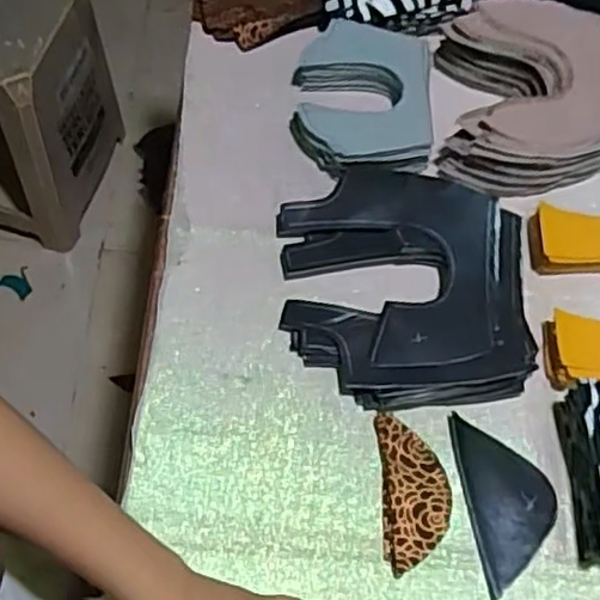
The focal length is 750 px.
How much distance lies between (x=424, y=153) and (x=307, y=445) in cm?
28.1

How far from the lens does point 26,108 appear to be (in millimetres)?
1150

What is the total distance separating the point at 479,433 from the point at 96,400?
0.89m

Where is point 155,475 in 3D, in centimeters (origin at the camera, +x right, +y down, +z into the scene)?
(-10.8, 13.1, 54.5)

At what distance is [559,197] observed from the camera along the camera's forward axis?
0.72m

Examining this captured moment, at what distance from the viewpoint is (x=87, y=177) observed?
1.40m

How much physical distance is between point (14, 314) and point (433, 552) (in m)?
1.02

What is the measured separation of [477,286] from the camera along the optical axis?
0.62 meters

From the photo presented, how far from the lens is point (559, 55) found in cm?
72.0

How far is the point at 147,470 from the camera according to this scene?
21.52 inches

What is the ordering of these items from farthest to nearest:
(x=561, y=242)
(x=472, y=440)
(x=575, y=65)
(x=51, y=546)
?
(x=575, y=65), (x=561, y=242), (x=472, y=440), (x=51, y=546)

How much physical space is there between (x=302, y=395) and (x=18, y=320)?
910 mm

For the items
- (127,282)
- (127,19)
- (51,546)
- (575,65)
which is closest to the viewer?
(51,546)

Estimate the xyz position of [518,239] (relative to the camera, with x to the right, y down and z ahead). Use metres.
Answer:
(0.175, -0.047, 0.644)

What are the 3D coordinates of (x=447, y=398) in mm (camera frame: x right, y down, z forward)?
(112, 77, 592)

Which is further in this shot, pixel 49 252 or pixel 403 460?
pixel 49 252

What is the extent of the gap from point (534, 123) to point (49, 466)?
50.2 cm

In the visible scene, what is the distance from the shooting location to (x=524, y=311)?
0.61 metres

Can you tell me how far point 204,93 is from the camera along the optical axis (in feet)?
2.33

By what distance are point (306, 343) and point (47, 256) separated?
952 mm

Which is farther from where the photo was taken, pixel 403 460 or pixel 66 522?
pixel 403 460

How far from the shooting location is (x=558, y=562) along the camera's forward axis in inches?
21.87

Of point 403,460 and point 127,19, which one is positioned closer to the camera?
point 403,460
